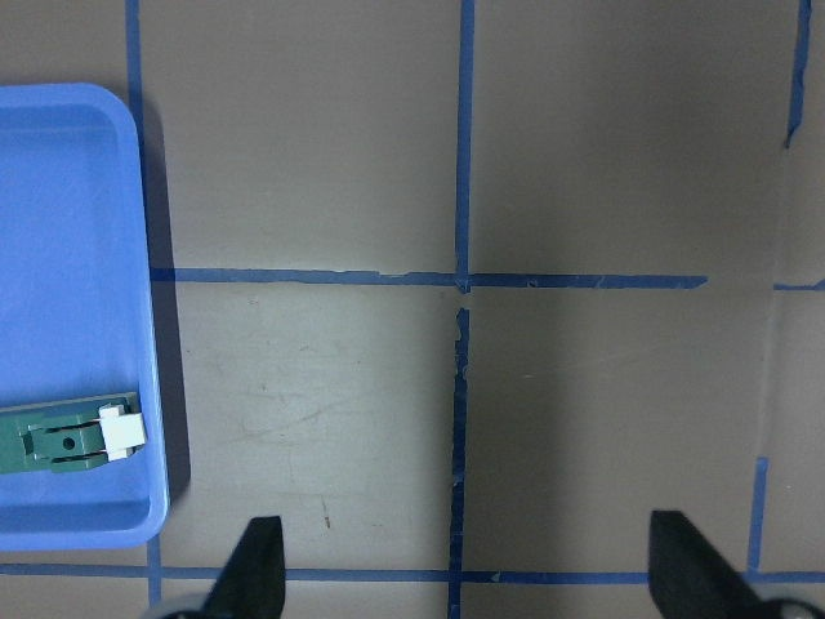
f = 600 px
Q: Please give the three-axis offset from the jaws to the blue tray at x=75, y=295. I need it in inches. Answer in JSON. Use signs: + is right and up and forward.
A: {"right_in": -10.7, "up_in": 1.5, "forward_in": 11.7}
